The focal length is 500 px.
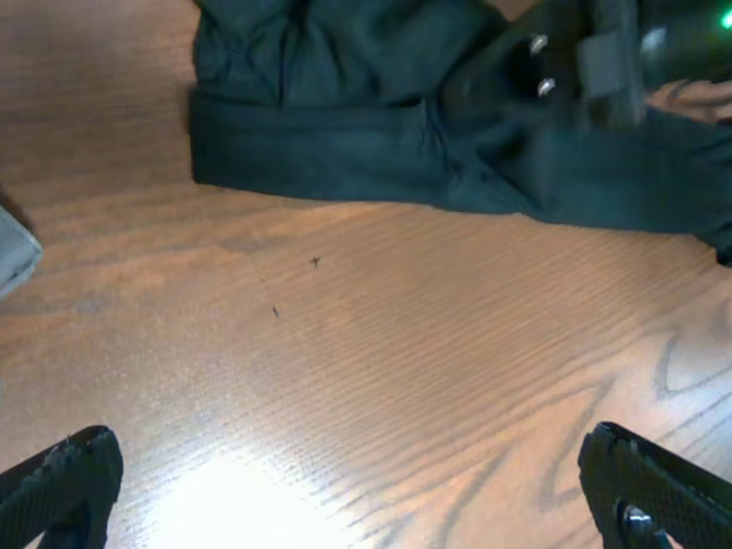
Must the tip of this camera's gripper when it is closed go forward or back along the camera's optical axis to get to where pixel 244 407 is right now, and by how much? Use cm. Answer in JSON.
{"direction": "forward", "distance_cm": 17.2}

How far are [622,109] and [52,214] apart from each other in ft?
0.92

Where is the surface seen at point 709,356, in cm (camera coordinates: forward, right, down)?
(42.7, 29.4, 7.0)

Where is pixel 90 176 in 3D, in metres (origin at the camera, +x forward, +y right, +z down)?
(0.251, -0.142, -0.051)

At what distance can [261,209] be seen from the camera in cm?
28.6

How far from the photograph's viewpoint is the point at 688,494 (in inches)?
2.69

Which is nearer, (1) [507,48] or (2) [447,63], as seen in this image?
(1) [507,48]

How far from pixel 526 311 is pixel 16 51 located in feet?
1.12

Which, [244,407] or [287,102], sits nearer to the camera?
[244,407]

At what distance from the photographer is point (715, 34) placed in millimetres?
218

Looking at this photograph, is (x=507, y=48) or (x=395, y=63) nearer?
(x=507, y=48)

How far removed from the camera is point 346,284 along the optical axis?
30.1 cm

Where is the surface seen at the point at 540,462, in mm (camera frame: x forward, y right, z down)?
(342, 120, 130)

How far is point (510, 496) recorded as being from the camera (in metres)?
0.33

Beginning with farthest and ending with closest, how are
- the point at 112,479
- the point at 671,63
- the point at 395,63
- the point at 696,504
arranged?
the point at 395,63 > the point at 671,63 > the point at 112,479 > the point at 696,504

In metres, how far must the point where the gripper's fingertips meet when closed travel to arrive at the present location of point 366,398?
0.21

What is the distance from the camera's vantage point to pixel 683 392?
1.341 ft

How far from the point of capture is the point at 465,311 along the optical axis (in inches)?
13.11

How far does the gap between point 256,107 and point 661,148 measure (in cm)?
33.1

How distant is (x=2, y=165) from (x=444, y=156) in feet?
0.83

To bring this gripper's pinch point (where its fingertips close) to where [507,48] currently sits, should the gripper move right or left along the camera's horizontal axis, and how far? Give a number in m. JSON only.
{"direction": "right", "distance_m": 0.077}

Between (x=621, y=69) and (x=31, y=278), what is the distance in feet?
0.96

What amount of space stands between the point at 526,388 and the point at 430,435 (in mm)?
82

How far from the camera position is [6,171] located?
236 millimetres

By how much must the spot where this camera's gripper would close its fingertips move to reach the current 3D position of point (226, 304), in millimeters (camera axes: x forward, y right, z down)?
(175, -73, -17)

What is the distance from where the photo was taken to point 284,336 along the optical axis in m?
0.28

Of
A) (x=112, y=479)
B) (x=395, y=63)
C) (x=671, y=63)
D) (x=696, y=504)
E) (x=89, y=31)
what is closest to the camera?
(x=696, y=504)
